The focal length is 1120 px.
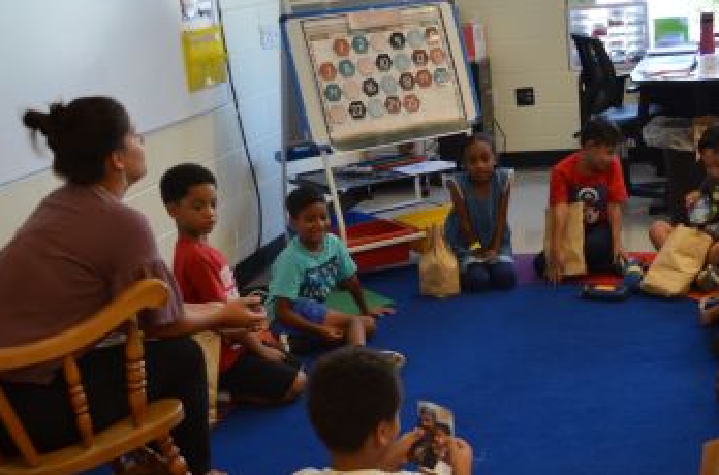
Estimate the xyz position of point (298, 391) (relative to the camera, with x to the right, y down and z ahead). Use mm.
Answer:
(-203, 515, 3765)

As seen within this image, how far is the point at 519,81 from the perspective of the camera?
24.6 feet

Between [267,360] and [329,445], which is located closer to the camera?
[329,445]

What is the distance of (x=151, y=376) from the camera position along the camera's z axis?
2.77 meters

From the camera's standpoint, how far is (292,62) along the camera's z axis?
17.5 ft

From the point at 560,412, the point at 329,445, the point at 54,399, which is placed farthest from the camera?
the point at 560,412

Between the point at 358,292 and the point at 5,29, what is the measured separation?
1.53 m

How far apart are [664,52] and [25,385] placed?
5.23 m

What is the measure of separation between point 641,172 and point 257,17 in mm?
2739

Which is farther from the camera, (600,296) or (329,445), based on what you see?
(600,296)

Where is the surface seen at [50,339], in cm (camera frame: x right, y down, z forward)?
(-67, 22, 250)

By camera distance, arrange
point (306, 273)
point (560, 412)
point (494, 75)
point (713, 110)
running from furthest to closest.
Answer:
point (494, 75) > point (713, 110) > point (306, 273) > point (560, 412)

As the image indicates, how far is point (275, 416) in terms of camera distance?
3.66 m

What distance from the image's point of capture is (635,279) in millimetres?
4557

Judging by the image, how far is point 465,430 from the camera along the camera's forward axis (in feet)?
11.1

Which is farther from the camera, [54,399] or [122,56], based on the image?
[122,56]

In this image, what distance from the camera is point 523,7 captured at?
290 inches

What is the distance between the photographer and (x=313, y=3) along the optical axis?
18.4ft

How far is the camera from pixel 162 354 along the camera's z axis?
278 centimetres

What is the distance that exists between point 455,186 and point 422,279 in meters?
0.43

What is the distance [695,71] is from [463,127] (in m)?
1.39

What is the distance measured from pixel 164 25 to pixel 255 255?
1316 mm

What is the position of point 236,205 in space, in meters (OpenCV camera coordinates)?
(-0.59, -0.15, 5.51)
